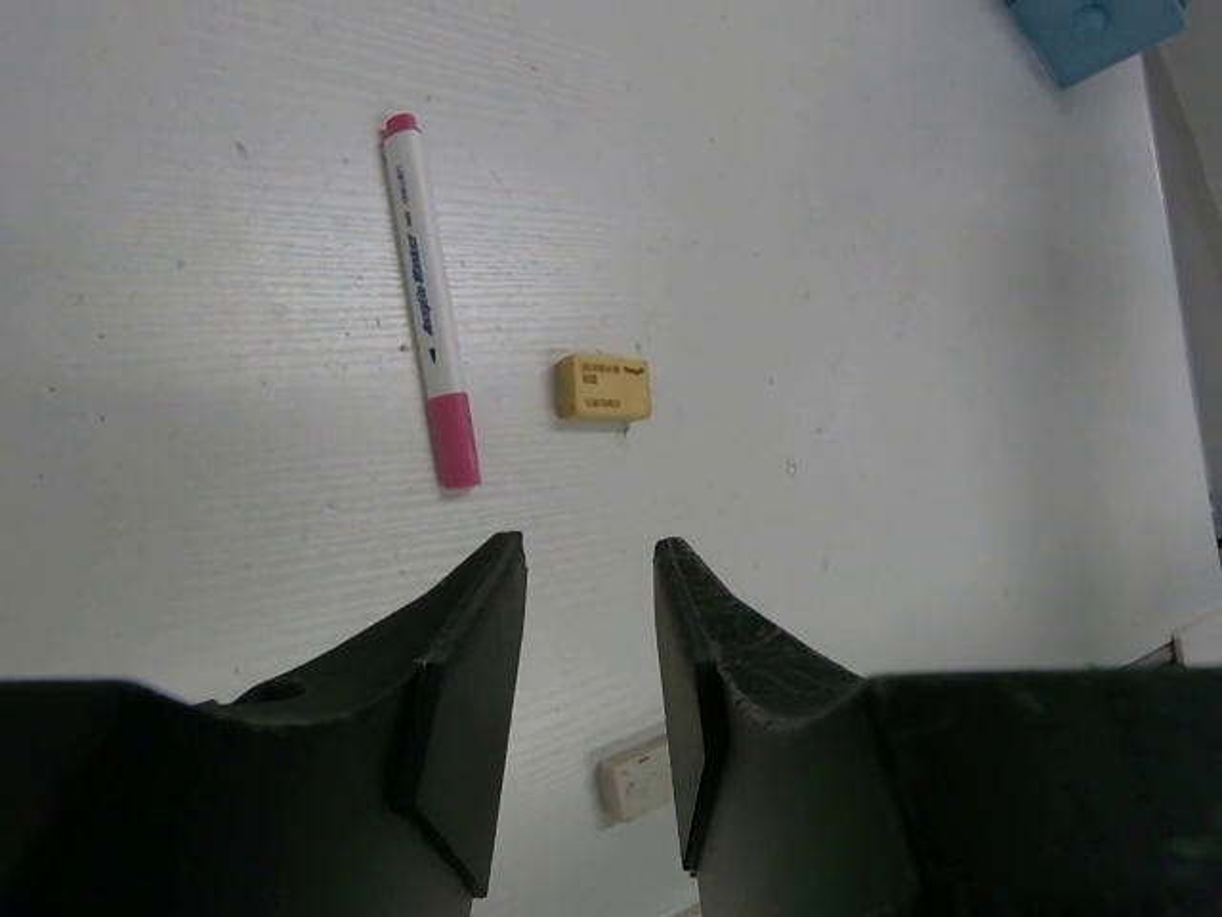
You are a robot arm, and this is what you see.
To fit around the yellowish eraser block, the fingers should spread 2.3 centimeters.
Based on the photo, the length of the yellowish eraser block is estimated at 3.5 centimeters.
From the pink-capped marker near (447, 405) to the yellowish eraser block near (600, 386) it is 5.6 centimeters.
The depth of the pink-capped marker is 23.8 centimeters.
